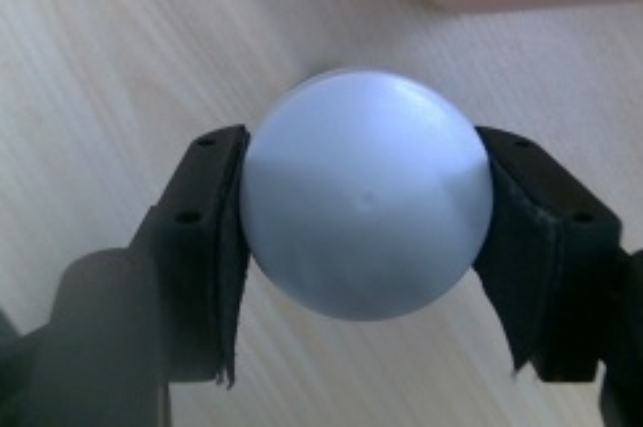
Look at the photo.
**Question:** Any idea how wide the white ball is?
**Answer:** 3.8 cm

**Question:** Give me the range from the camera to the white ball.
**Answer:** 8.3 cm

